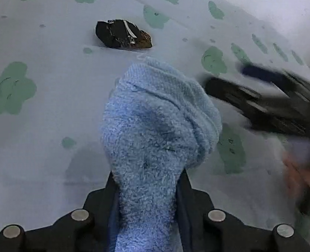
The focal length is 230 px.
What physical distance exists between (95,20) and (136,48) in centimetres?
7.8

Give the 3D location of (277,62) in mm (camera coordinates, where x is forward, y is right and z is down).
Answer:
(471, 292, -145)

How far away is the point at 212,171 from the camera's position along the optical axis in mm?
232

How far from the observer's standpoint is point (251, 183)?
0.799 ft

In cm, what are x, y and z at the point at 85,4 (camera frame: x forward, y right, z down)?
(30.9, -10.9, -19.0)

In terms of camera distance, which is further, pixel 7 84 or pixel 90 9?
pixel 90 9

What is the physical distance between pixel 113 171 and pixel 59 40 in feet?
0.702

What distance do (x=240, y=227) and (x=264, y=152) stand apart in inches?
9.51

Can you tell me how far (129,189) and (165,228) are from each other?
24mm

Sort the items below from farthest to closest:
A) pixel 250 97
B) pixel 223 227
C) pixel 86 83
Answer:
pixel 86 83
pixel 250 97
pixel 223 227

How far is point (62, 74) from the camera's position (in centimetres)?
22.5

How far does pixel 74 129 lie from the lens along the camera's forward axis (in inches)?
7.80

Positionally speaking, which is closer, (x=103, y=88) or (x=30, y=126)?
(x=30, y=126)

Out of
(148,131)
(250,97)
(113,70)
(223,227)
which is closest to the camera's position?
(223,227)

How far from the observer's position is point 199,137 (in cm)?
11.9

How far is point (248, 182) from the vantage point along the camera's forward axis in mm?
243

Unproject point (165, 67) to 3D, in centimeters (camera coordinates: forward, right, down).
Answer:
(12.3, 0.6, -3.2)

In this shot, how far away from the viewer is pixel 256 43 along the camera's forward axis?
473 millimetres

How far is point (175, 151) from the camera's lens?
0.368 feet

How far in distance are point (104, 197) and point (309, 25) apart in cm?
86.3

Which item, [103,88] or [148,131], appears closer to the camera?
[148,131]

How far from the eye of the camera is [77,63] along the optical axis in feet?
0.790

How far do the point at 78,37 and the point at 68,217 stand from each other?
0.249m
